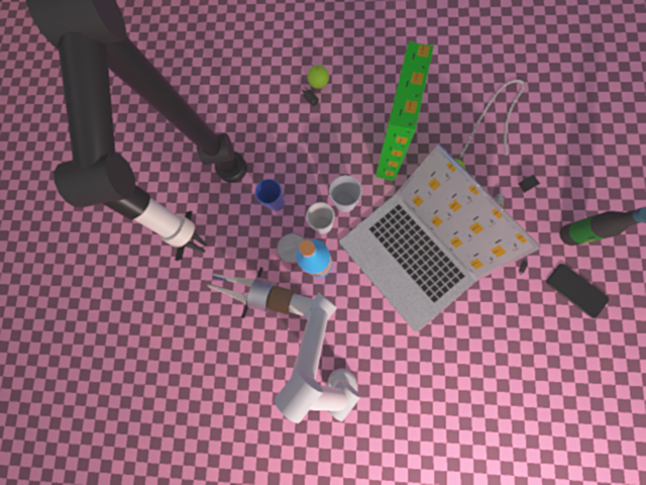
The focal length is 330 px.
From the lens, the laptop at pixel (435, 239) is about 0.908m away.
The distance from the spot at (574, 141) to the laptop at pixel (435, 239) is 0.491m.
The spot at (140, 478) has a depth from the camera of 0.868m.
